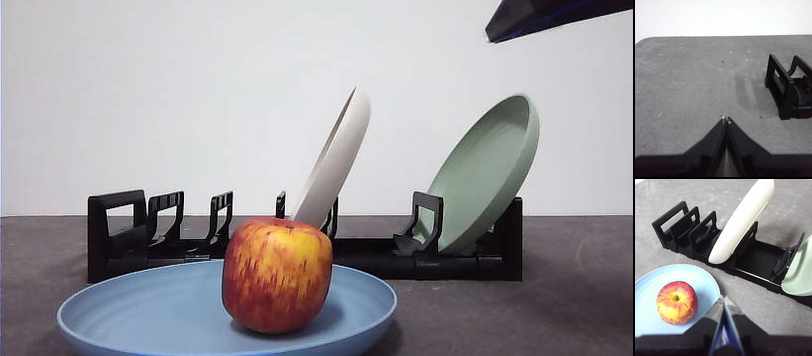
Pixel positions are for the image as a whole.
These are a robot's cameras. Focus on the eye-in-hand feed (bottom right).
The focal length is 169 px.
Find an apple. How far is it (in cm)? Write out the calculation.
Location: (677, 303)
Opposite edges: (675, 281), (679, 324)
Apparent size = sqrt((679 - 675)**2 + (324 - 281)**2) = 43 px
True size ~ 7.2 cm
Distance from the camera = focal length * true size / apparent size = 169 * 7.2 / 43 = 28.3 cm
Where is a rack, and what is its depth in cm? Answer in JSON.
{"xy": [758, 260], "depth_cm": 40.0}
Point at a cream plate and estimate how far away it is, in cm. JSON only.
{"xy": [744, 220], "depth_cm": 25.0}
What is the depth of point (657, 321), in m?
0.324
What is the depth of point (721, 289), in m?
0.362
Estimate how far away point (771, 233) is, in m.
0.464
